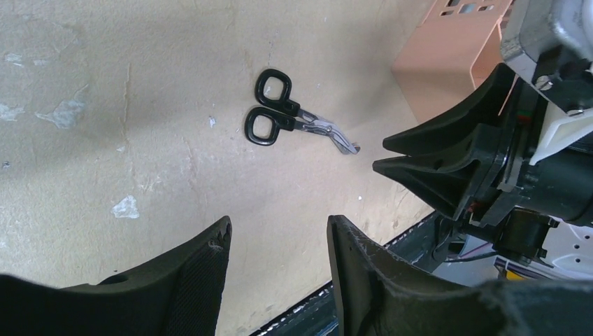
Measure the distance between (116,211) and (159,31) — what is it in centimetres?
12.2

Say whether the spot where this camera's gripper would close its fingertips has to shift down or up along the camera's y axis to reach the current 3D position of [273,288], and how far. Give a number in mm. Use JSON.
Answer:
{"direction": "down", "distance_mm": 99}

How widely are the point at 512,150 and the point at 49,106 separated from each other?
258mm

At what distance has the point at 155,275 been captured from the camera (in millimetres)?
76

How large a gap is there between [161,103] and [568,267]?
54.6 cm

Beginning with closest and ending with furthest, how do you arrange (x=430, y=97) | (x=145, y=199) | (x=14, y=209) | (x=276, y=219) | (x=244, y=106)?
1. (x=14, y=209)
2. (x=145, y=199)
3. (x=244, y=106)
4. (x=276, y=219)
5. (x=430, y=97)

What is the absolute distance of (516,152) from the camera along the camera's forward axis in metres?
0.160

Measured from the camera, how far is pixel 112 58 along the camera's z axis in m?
0.179

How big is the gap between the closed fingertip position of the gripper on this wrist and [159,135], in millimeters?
119

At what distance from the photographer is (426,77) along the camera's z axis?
320 millimetres

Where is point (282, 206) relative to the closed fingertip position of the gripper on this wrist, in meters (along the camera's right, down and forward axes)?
(-0.010, 0.009, 0.147)

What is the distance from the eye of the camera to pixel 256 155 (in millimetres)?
261

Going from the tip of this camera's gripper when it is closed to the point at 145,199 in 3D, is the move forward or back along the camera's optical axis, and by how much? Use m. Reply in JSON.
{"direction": "forward", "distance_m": 0.065}

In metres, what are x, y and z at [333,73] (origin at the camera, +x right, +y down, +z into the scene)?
(0.031, -0.095, 0.291)

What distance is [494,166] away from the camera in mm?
161

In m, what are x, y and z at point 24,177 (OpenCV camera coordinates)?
(-0.157, 0.004, 0.168)

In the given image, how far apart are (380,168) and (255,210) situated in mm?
118

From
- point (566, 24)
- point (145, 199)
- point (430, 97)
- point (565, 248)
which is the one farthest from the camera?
point (565, 248)

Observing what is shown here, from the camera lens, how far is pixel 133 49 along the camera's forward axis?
0.606ft

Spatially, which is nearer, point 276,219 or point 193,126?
point 193,126

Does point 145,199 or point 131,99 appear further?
point 145,199

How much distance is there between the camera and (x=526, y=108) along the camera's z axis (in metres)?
0.164

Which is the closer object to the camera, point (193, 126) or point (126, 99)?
point (126, 99)

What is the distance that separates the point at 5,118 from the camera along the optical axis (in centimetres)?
15.8

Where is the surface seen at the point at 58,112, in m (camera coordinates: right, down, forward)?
(-0.139, -0.034, 0.170)

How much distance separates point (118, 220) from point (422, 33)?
353 millimetres

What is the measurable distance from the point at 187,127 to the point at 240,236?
0.110 metres
